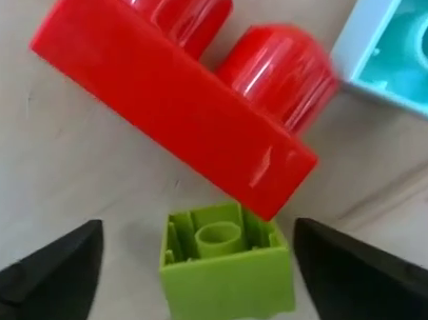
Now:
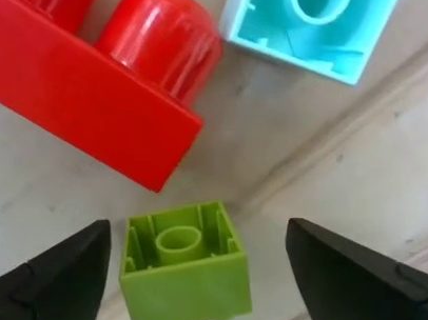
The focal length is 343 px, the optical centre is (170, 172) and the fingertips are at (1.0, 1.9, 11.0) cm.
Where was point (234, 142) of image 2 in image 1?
[323, 174]
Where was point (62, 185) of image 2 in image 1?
[150, 200]
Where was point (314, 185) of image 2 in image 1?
[398, 223]
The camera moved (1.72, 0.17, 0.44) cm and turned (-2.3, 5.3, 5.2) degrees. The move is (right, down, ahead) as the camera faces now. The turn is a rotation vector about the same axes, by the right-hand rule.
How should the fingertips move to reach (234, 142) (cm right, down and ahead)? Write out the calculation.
Match in image 1: (323, 174)
Lens distortion: small
With the camera's turn undone = (323, 174) rotated by (2.3, -5.3, -5.2) degrees = (286, 148)
Disparity in x = 286 - 234 = 52 px
Pixels from centre = 286 - 170 = 116 px
Depth = (focal length · move right - pixels from centre · move ahead) / disparity = (343 · 1.72 - 116 · 0.44) / 52 = (589.96 - 51.04) / 52 = 538.92 / 52 = 10.4 cm
Right of the camera = (x - centre x) · depth / focal length = (234 - 170) · 10.4 / 343 = 1.9 cm
Down from the camera = (y - centre y) · depth / focal length = (142 - 172) · 10.4 / 343 = -0.9 cm
From the fingertips = (right, down, depth) - fingertips = (1.9, -0.9, 10.4) - (1.0, 1.9, 11.0) = (0.9, -2.8, -0.6) cm
Would closing now pinch that exact spot? no
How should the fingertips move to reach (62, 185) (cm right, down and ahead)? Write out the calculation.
Match in image 1: (150, 200)
Lens distortion: small
With the camera's turn undone = (150, 200) rotated by (2.3, -5.3, -5.2) degrees = (120, 190)
Disparity in x = 120 - 62 = 58 px
Pixels from centre = 120 - 170 = -50 px
Depth = (focal length · move right - pixels from centre · move ahead) / disparity = (343 · 1.72 - (-50) · 0.44) / 58 = (589.96 - (-22)) / 58 = 611.96 / 58 = 10.6 cm
Right of the camera = (x - centre x) · depth / focal length = (62 - 170) · 10.6 / 343 = -3.3 cm
Down from the camera = (y - centre y) · depth / focal length = (185 - 172) · 10.6 / 343 = 0.4 cm
From the fingertips = (right, down, depth) - fingertips = (-3.3, 0.4, 10.6) - (1.0, 1.9, 11.0) = (-4.3, -1.5, -0.4) cm
Would closing now pinch that exact spot? maybe
